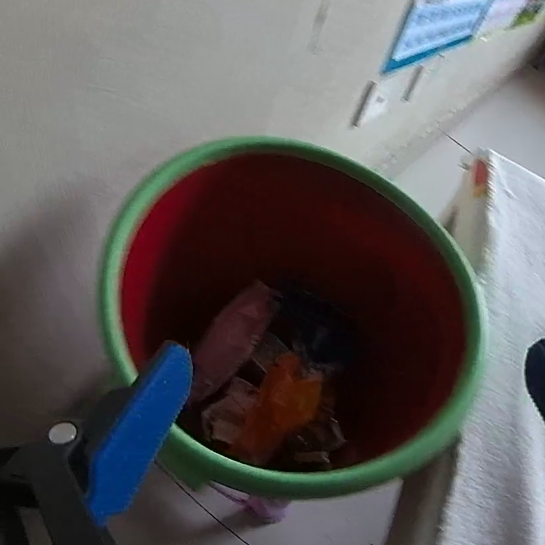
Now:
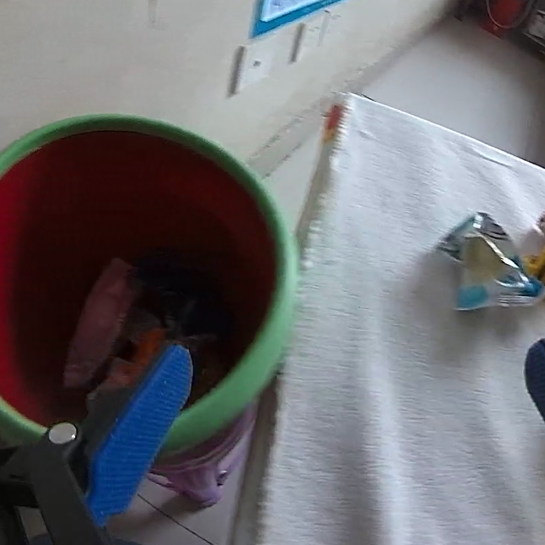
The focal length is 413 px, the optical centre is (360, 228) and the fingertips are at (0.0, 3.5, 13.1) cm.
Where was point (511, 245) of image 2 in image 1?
out of view
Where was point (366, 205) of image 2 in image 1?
[516, 261]
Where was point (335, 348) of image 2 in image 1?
[501, 391]
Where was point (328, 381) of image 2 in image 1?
[496, 420]
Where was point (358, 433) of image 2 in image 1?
[518, 465]
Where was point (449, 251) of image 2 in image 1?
out of view
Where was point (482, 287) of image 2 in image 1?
out of view
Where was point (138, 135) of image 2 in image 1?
[319, 166]
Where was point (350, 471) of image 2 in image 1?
[510, 498]
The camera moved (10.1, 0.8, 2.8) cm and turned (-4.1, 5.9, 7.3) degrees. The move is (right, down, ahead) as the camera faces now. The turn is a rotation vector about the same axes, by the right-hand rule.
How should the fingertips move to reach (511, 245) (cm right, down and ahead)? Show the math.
In image 1: out of view, so can't triangulate
Estimated depth ≈ 32.3 cm
Right of the camera ≈ 12.5 cm
Down from the camera ≈ 1.4 cm
From the fingertips = (right, down, depth) - fingertips = (12.5, 1.4, 32.3) - (0.0, 3.5, 13.1) = (12.5, -2.1, 19.2) cm
Is that point where the fingertips would close? no
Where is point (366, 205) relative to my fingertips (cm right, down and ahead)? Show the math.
In image 1: (516, 261)
Lens distortion: too large to triangulate
Estimated depth ≈ 34.1 cm
Right of the camera = (x - centre x) * depth / focal length = (366 - 360) * 34.1 / 413 = 0.5 cm
Down from the camera = (y - centre y) * depth / focal length = (205 - 228) * 34.1 / 413 = -1.9 cm
From the fingertips = (right, down, depth) - fingertips = (0.5, -1.9, 34.1) - (0.0, 3.5, 13.1) = (0.5, -5.4, 21.0) cm
Is that point where the fingertips would close? no
